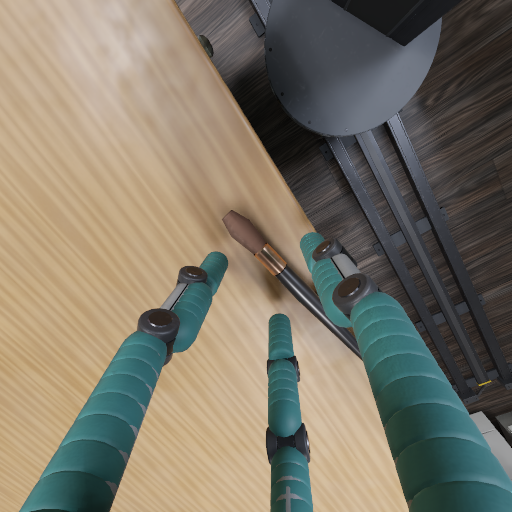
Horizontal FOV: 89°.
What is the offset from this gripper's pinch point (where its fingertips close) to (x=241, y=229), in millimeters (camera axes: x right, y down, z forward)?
(-18, -37, 3)

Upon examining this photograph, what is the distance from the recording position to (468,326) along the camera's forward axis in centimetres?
122.5

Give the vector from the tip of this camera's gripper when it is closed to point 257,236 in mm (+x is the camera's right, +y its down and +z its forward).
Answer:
(-7, -32, 8)

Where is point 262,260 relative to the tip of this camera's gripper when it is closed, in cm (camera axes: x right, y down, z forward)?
(-0.4, -1.6, 1.3)

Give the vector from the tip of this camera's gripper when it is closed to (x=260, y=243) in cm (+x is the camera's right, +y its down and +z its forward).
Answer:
(-0.5, -2.8, 0.9)

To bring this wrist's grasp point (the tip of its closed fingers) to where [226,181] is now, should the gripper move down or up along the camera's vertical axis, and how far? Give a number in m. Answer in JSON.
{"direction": "up", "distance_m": 0.069}

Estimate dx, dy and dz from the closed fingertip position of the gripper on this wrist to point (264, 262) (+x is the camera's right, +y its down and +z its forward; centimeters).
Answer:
(-0.2, -1.5, 1.3)

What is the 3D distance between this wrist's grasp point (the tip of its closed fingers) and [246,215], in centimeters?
5.2

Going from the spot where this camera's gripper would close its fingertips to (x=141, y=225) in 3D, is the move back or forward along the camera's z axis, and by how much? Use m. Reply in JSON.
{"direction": "forward", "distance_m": 0.022}

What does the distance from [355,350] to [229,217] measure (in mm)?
142

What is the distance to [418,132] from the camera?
939 mm

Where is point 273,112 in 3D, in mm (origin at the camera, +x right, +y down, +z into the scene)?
(63, -521, 940)

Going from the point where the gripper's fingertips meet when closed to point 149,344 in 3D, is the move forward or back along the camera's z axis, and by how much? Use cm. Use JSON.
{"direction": "back", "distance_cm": 7.9}

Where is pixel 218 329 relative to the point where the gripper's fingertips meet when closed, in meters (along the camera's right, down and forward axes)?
(-0.040, 0.043, 0.053)

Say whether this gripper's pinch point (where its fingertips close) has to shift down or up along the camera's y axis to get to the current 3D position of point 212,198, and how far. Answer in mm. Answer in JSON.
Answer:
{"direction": "up", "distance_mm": 59}

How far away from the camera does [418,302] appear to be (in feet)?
3.766

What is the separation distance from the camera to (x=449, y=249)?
105.2cm

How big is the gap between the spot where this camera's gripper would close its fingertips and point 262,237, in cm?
3.5
